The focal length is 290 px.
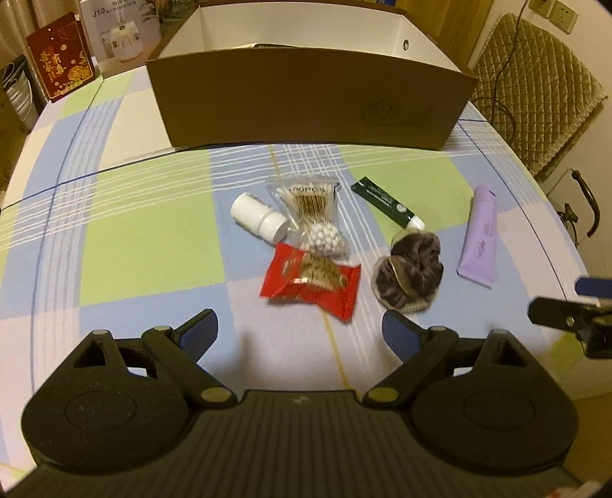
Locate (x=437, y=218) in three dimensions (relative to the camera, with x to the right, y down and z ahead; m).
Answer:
(0.141, -0.026, 0.270)

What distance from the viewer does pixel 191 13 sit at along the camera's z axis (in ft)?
0.936

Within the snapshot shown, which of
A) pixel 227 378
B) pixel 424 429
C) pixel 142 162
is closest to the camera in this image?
pixel 424 429

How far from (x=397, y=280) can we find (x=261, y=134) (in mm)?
205

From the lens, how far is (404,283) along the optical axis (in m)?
0.203

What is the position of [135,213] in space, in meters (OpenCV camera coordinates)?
(-0.164, -0.031, 0.250)

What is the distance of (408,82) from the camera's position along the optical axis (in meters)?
0.234

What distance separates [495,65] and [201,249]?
96.8cm

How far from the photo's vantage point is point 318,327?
210 millimetres

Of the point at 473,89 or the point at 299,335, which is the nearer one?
the point at 299,335

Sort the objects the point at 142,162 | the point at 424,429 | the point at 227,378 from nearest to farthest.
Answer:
the point at 424,429 < the point at 227,378 < the point at 142,162

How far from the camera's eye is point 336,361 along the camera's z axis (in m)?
0.198

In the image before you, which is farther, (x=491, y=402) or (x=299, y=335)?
(x=299, y=335)

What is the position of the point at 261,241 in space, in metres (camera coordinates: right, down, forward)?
(-0.034, -0.003, 0.244)

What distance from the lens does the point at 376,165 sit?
30.1cm

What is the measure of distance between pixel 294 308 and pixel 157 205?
168mm

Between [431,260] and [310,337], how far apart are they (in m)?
0.113

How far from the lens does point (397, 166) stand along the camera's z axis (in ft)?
0.995

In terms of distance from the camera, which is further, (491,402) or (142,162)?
(142,162)

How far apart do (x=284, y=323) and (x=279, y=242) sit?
0.067 metres

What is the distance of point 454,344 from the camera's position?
0.081 meters

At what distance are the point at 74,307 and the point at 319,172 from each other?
28.0 centimetres

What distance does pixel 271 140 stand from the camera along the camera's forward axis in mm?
302
